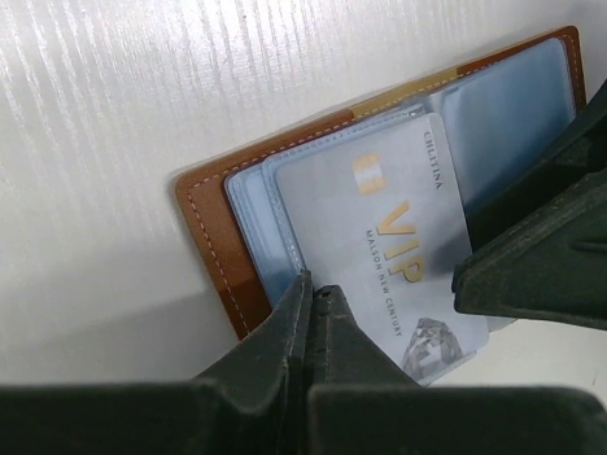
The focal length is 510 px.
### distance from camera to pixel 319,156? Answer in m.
Roughly 0.146 meters.

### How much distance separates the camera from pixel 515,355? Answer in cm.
I'd say 21.4 centimeters.

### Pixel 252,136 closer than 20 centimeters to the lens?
yes

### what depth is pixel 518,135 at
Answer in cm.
17.6 centimeters, roughly.

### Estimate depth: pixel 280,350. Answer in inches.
Maybe 3.7 inches.

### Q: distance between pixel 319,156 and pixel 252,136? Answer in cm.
About 2.0 centimeters.

